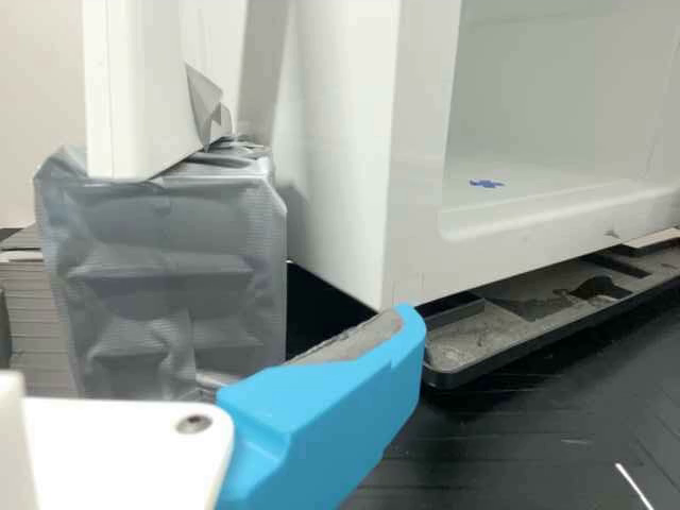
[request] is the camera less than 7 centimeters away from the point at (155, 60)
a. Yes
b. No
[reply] b
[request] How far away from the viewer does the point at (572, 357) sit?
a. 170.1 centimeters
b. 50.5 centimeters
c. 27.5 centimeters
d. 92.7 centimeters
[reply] c
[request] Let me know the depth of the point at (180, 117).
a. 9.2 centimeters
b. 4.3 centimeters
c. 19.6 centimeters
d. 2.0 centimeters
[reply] c
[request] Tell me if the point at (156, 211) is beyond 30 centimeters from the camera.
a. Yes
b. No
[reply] b
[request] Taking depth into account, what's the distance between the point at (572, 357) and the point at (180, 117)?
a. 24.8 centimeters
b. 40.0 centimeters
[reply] a
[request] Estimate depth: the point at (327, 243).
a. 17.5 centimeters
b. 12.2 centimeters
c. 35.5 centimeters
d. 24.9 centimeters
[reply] d
